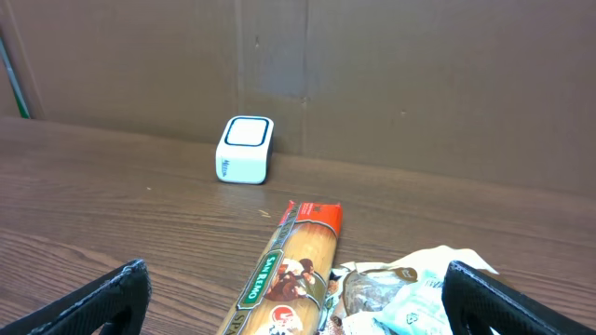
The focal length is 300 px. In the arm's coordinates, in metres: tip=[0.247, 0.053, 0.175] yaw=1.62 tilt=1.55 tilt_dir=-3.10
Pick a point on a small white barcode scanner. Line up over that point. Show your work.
Small white barcode scanner: pixel (243, 154)
Going straight down, the gripper lands: below the picture
Offset right in the picture ≈ -0.087 m
Offset up in the picture ≈ 0.408 m
Picture right, in the arm's axes = (cos(yaw), sin(yaw)) = (cos(1.62), sin(1.62)) = (-0.049, 0.999)
Picture up, in the arm's axes = (-sin(yaw), cos(yaw)) = (-0.999, -0.049)
Move = offset right × picture right + offset up × picture up = -0.087 × (-0.049, 0.999) + 0.408 × (-0.999, -0.049) = (-0.403, -0.107) m
Target = tip + move = (0.247, 0.053) + (-0.403, -0.107) = (-0.156, -0.054) m
Length of the move = √((-0.403)² + (-0.107)²) = 0.417 m
Lined up before moving (within 0.02 m)? 0.417 ≥ 0.02, so no
